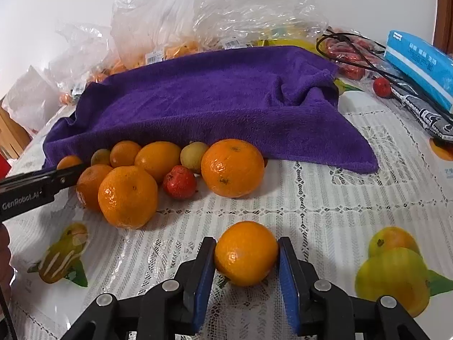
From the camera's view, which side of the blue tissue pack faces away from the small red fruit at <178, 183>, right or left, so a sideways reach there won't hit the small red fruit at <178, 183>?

Right.

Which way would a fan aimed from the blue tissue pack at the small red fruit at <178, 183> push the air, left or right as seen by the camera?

Left.

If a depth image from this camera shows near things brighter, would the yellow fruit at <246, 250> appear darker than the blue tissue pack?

No.

